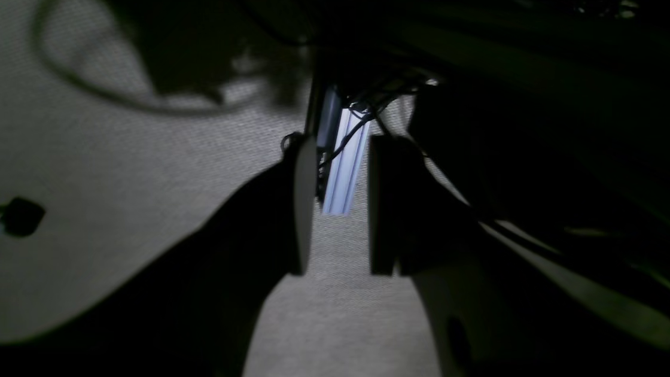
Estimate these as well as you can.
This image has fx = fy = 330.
1. How far is point x=361, y=265 to point x=416, y=310?
1) 0.121 meters
2) 0.199 meters
2) 0.199 meters
2. How far is point x=138, y=260 to point x=267, y=11?
1) 0.304 meters
2) 0.506 meters
2) 0.506 meters
3. How far is point x=319, y=262 to point x=296, y=101?
1) 0.317 meters
2) 0.169 meters
1) 0.317 meters
4. Let me know the depth of point x=361, y=265.
1) 2.608 meters
2) 0.665 meters
3) 5.163 meters
4) 1.317 meters
2) 0.665 meters
5. If I'm looking through this camera, how far away is point x=296, y=101?
1) 2.373 meters
2) 0.511 meters
3) 0.853 meters
4) 1.423 meters
2) 0.511 meters
6. Which lies at a shorter distance from the camera: point x=416, y=310 or point x=305, y=49?
1) point x=416, y=310
2) point x=305, y=49
2) point x=305, y=49
7. Tell me: point x=138, y=260 or point x=267, y=11, which is nearer the camera?
1) point x=267, y=11
2) point x=138, y=260
1) point x=267, y=11
